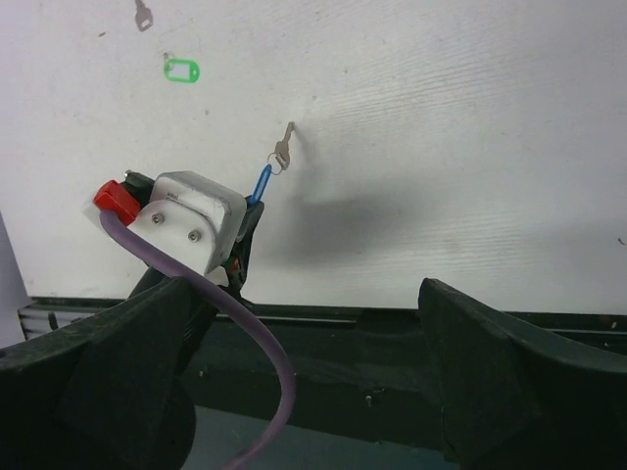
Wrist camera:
**would 30 centimeters of forward travel leave the gripper short of the key near (144, 15)
(Y/N)**
Y

**What lateral offset separates the key near (144, 15) from the gripper's fingertips? A rough figure will do.**
18 centimeters left

